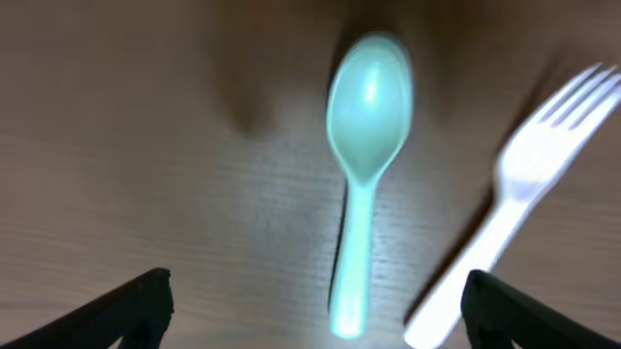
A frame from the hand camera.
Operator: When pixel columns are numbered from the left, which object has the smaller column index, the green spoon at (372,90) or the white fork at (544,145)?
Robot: the green spoon
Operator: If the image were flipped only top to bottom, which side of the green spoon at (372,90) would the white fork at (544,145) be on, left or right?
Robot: right
